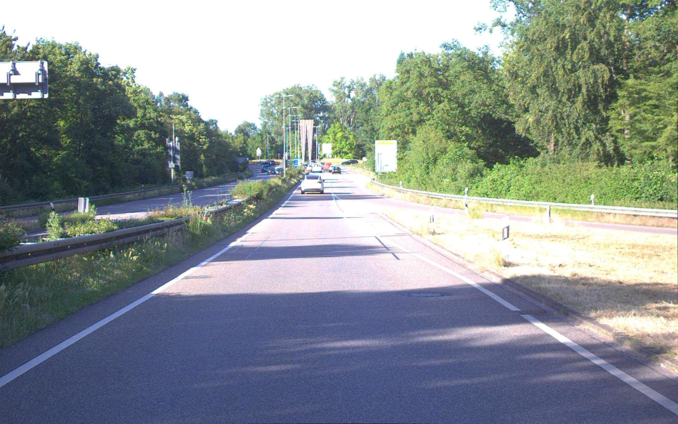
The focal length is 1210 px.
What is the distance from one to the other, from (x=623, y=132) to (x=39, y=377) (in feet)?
219

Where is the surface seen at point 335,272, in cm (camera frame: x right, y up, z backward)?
(-3, -121, -2296)

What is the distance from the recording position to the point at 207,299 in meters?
17.1

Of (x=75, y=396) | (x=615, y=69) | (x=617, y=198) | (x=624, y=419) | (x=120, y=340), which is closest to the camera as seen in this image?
(x=624, y=419)

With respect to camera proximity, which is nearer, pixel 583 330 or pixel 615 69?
pixel 583 330

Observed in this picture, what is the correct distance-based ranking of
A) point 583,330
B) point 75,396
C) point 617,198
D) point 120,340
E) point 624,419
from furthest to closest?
point 617,198 → point 583,330 → point 120,340 → point 75,396 → point 624,419

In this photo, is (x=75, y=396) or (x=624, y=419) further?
(x=75, y=396)

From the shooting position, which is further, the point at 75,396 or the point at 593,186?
the point at 593,186

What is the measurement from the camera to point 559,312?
1560 centimetres

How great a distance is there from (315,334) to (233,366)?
8.19ft

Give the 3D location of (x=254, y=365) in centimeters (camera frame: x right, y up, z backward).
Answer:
(-72, -138, -1064)

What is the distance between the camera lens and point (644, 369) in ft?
34.5

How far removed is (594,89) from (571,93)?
16.3 feet

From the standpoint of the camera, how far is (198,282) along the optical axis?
20.1 m

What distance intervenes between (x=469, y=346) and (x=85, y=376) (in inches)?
157

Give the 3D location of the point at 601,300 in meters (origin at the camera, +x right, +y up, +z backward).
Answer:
(3.56, -1.23, -16.27)

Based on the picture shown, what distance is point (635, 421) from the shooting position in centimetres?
821

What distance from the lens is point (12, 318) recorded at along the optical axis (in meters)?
13.1

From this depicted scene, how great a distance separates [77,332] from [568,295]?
23.4 ft

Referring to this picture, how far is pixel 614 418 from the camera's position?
8.25 m

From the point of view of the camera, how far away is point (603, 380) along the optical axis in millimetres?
9953

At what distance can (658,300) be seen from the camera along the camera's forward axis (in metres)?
17.3

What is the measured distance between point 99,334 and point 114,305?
3.29 m
